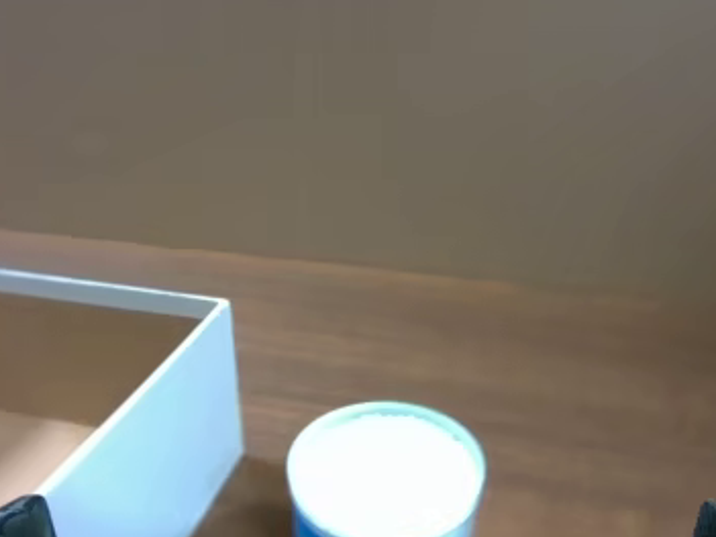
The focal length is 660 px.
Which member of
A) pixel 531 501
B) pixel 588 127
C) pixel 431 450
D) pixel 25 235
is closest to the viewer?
pixel 431 450

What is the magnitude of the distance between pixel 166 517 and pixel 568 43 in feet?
1.47

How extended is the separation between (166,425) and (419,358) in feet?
0.77

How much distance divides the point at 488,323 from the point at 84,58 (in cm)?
44.3

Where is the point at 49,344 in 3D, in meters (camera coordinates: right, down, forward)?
(-0.180, 0.044, 0.394)

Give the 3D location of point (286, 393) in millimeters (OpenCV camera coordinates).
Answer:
(-48, 85, 452)

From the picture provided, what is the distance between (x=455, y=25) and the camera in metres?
0.54

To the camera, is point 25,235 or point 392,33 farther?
point 25,235

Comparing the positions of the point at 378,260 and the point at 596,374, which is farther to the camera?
the point at 378,260

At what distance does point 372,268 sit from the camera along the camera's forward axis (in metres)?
0.64

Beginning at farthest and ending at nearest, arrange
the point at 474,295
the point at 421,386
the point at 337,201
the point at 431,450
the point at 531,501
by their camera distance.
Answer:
1. the point at 337,201
2. the point at 474,295
3. the point at 421,386
4. the point at 531,501
5. the point at 431,450

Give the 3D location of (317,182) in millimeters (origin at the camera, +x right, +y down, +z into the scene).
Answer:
(-37, -80, 625)

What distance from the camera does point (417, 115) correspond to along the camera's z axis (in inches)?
22.74

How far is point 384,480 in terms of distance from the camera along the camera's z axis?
260 millimetres

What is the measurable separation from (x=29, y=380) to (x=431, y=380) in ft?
0.85

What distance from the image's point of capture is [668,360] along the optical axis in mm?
488

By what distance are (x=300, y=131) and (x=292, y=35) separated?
82mm

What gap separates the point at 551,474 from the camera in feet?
1.23

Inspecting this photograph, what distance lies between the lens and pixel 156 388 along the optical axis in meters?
0.28

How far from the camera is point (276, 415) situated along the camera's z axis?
0.43m

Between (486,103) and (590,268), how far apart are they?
0.18 metres

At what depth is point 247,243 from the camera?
0.67 meters

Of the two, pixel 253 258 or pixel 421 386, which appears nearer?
pixel 421 386
